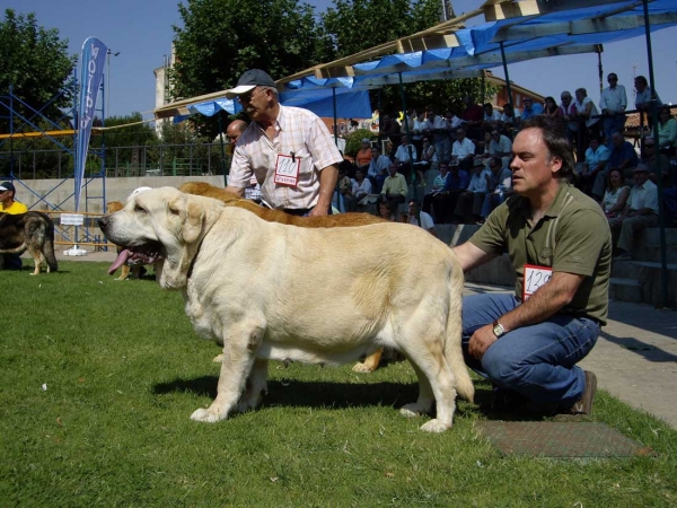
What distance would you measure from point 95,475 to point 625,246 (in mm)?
9937

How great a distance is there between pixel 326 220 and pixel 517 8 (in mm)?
4331

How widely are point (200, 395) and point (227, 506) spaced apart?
2074 mm

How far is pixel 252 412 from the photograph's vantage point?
4.95 m

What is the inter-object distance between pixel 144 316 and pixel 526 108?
1116 centimetres

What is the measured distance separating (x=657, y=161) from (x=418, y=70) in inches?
290

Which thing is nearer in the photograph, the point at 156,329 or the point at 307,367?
the point at 307,367

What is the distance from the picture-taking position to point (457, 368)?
186 inches

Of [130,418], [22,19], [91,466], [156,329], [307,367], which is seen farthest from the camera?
[22,19]

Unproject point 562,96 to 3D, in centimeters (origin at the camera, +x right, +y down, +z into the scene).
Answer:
(478, -336, 1527)

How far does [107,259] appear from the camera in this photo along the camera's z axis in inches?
863

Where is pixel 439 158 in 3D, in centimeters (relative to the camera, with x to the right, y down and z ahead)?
(254, -240, 1798)

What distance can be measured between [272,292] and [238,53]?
1336 inches

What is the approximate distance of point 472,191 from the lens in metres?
15.7

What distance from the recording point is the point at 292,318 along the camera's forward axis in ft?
15.6

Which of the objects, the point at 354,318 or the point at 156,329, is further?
the point at 156,329

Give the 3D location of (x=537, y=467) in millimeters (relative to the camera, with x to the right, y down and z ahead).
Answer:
(1067, 1146, 3834)

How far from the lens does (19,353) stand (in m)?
6.42

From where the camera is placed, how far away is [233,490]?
351cm

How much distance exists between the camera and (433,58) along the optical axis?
39.5 feet

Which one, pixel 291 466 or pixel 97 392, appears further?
pixel 97 392

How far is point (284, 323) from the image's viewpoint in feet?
15.6

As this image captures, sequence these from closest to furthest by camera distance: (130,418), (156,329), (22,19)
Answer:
(130,418)
(156,329)
(22,19)
